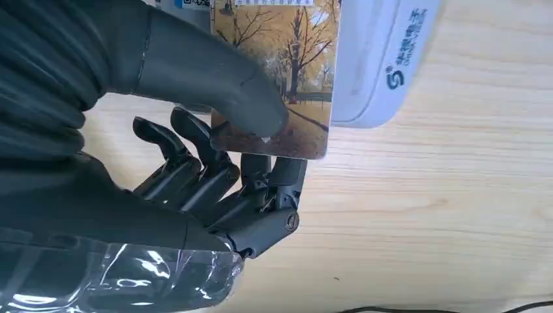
Along the viewing direction, how far away is the spot at pixel column 312, row 214? A rough figure will do.
The spot at pixel column 312, row 214 is at a depth of 23 centimeters.
Give me the range from the camera to the spot at pixel column 500, row 189. A rough figure will do.
The range from the camera to the spot at pixel column 500, row 189 is 21 centimeters.
Say the depth of the spot at pixel column 458, row 68. A rough figure will do.
The estimated depth of the spot at pixel column 458, row 68 from the camera is 16 centimeters.
I'd like the distance from the camera to the spot at pixel column 443, row 80. A rough figure will do.
The spot at pixel column 443, row 80 has a depth from the camera of 16 centimeters.
For the spot at pixel column 505, row 214 and the spot at pixel column 519, row 94, whose distance to the camera is larger?
For the spot at pixel column 505, row 214 versus the spot at pixel column 519, row 94, the deeper object is the spot at pixel column 505, row 214.
What is the depth value of the spot at pixel column 474, row 277? A rough figure will do.
The spot at pixel column 474, row 277 is at a depth of 29 centimeters.
Measure the spot at pixel column 443, row 80 to the spot at pixel column 519, row 94, straight line. A rough figure will do.
The 3D distance between the spot at pixel column 443, row 80 and the spot at pixel column 519, row 94 comes to 5 centimeters.
